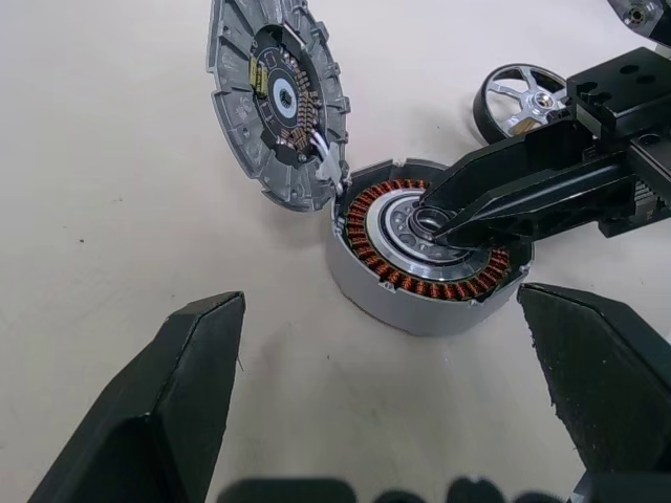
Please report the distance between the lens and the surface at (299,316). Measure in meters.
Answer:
Approximately 0.158 meters.
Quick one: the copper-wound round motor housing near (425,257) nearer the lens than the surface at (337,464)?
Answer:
no
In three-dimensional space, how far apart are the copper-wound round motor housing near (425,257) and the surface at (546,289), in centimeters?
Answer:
Around 6.1 centimeters, point to point.
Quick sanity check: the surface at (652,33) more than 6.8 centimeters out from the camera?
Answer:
yes
